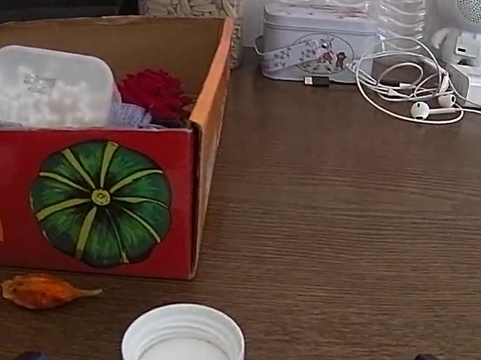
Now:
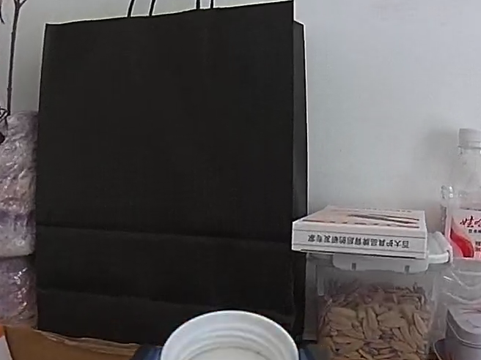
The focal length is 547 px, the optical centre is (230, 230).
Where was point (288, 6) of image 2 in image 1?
out of view
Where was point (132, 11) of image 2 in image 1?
out of view
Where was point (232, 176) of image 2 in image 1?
out of view
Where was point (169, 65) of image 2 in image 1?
out of view
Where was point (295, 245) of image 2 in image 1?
out of view
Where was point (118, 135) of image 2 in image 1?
out of view
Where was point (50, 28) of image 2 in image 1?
out of view
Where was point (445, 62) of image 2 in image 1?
out of view
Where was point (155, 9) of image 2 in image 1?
out of view
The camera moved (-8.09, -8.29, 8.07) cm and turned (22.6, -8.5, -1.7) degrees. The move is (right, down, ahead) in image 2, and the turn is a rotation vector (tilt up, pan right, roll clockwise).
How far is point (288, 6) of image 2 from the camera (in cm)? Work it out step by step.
In image 1: out of view, so can't triangulate
Depth by eye ≈ 41.1 cm
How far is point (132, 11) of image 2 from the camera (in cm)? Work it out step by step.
In image 1: out of view, so can't triangulate
Depth by eye ≈ 56.1 cm
